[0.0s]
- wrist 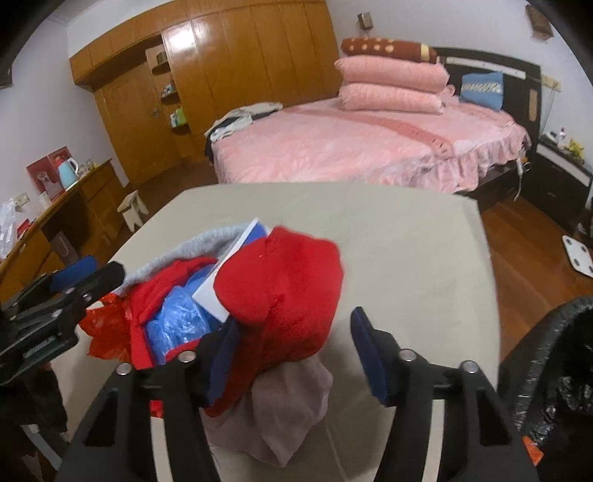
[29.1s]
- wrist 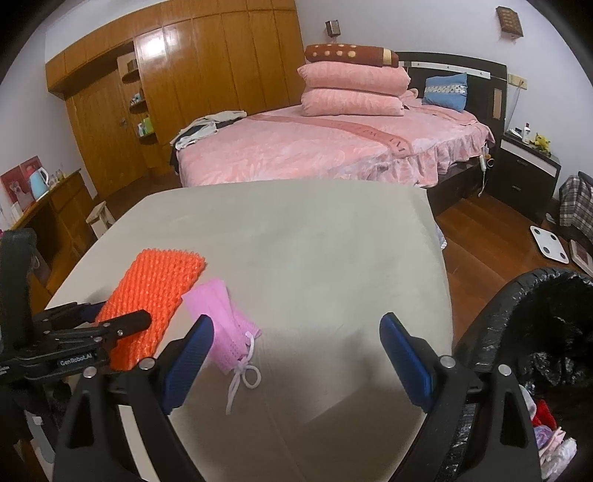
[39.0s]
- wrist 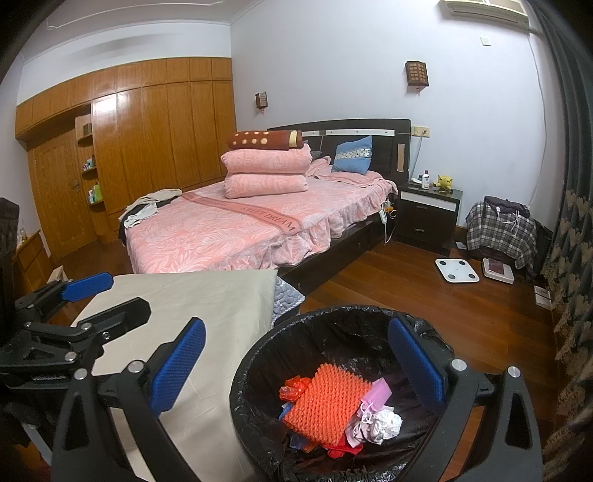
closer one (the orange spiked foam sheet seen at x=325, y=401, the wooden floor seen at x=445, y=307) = the orange spiked foam sheet
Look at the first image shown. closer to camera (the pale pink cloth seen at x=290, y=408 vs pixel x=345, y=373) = the pale pink cloth seen at x=290, y=408
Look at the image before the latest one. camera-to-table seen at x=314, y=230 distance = 9.9 in
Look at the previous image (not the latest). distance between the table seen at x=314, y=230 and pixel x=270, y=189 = 5.4 in
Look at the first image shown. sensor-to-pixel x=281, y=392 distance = 4.2 in
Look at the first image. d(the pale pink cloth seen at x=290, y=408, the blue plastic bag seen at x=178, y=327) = 3.1 in
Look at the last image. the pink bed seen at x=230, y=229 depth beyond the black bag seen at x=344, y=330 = 24.4 in
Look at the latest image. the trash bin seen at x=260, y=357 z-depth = 13.7 in
